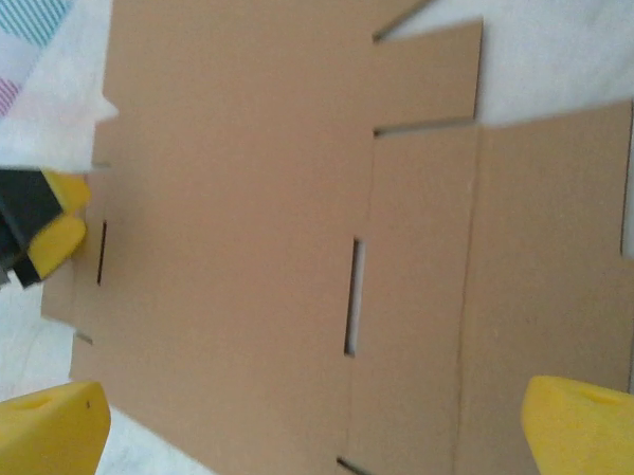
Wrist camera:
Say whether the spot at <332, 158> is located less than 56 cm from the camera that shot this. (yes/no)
Yes
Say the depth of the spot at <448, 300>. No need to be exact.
18 cm
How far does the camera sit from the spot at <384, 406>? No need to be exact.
19 cm
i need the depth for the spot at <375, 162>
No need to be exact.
21 cm
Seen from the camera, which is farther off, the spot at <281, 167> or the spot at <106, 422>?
The spot at <281, 167>
